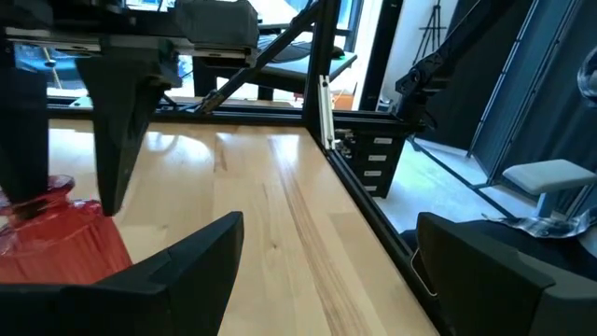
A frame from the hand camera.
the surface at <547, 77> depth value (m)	2.01
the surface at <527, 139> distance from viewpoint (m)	2.13
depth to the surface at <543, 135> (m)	2.00
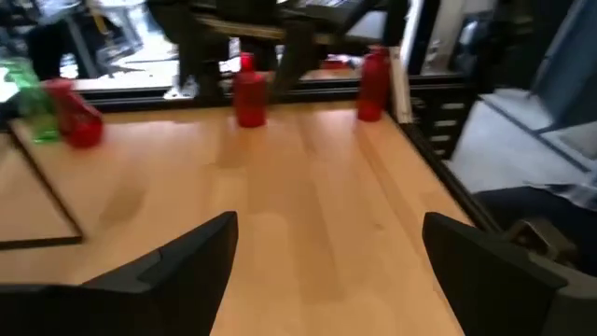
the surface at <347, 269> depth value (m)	0.33
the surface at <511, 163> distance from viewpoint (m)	1.80
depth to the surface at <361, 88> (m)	0.56
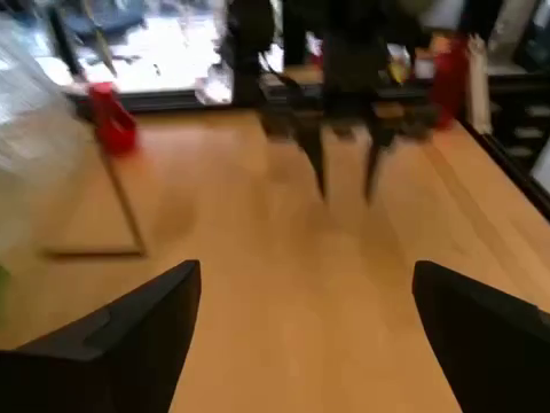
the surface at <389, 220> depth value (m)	0.44
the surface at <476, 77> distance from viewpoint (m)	0.59
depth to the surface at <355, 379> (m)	0.30
